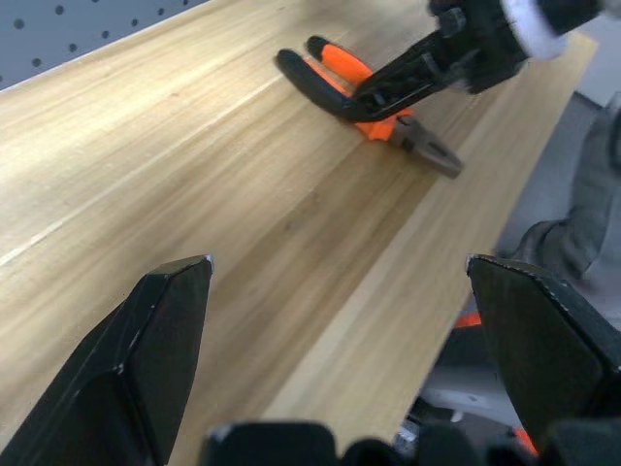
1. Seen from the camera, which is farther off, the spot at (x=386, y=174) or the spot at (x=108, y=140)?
The spot at (x=386, y=174) is further.
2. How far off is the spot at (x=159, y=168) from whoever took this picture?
About 222 mm from the camera.
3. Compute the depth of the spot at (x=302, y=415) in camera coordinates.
Around 180 mm.
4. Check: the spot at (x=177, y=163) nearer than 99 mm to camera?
No
